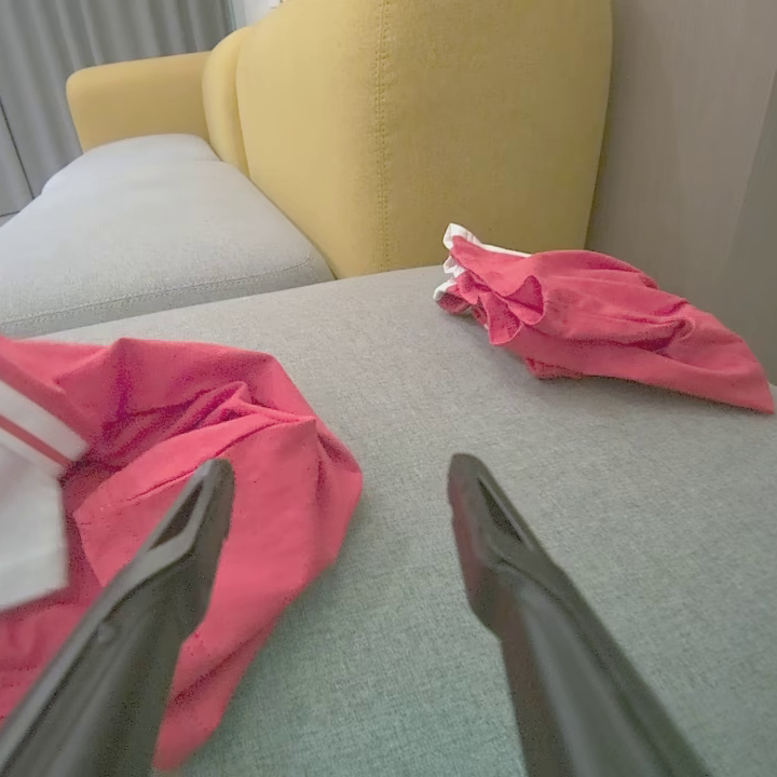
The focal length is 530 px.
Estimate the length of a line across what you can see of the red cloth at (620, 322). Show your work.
Physical size ≈ 18.7 cm
Endpoints: (441, 294), (744, 342)
Size in pixels = √((744 - 441)² + (342 - 294)²) = 307 px
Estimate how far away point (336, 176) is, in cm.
67.8
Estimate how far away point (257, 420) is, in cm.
20.4
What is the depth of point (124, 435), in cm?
22.3
